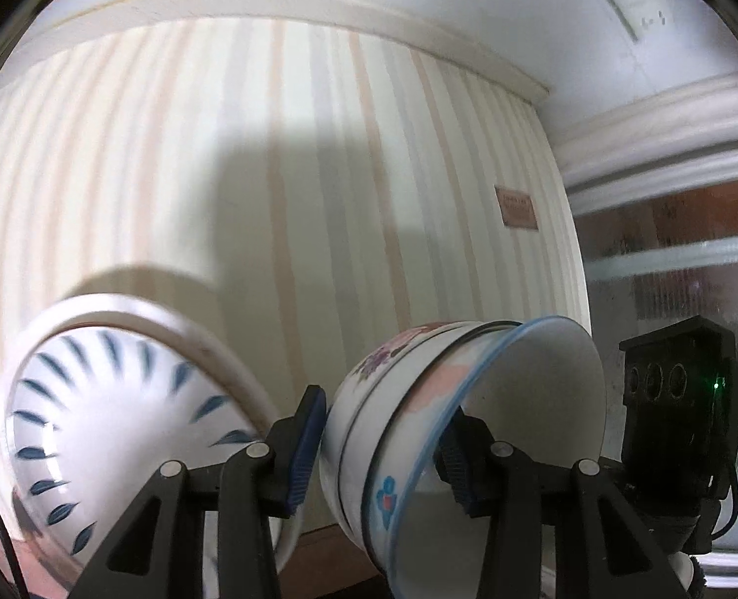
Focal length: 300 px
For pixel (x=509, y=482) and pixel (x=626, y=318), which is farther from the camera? pixel (x=626, y=318)
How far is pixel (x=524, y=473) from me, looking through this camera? 60 mm
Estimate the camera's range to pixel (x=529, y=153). 355 mm
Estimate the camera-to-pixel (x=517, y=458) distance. 67 mm
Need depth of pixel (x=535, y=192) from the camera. 347 mm
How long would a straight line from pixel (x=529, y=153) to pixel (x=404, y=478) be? 446 mm
